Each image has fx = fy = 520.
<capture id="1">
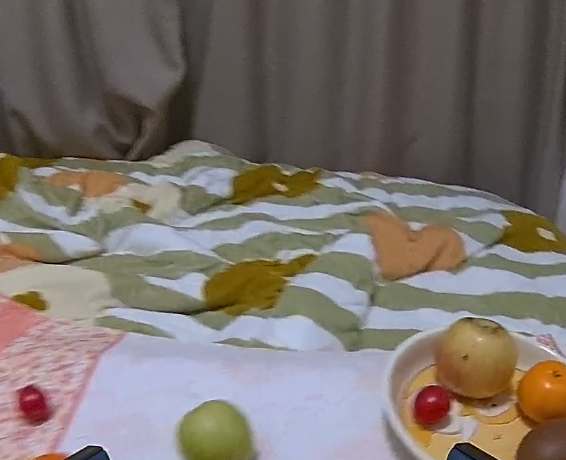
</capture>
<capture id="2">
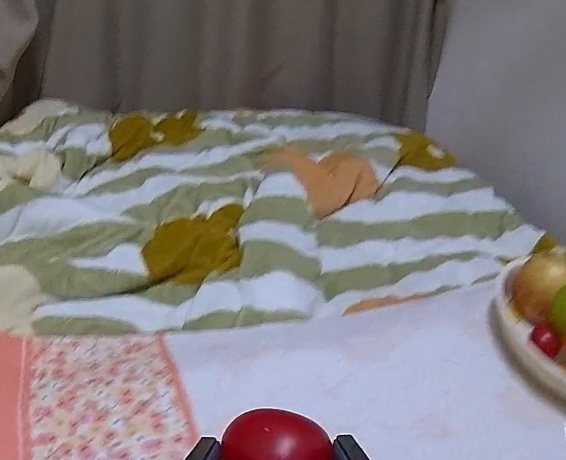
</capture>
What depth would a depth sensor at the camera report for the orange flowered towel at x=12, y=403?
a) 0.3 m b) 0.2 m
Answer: a
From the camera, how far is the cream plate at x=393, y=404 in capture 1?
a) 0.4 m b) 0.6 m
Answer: a
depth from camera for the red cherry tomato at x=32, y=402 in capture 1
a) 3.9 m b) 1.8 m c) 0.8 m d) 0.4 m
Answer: d
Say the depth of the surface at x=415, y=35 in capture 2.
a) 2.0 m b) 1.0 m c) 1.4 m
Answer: c
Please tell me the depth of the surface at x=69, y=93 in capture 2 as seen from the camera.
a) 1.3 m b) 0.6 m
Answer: a
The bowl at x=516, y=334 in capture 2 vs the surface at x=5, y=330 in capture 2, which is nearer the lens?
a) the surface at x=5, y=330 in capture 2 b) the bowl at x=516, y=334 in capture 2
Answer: b
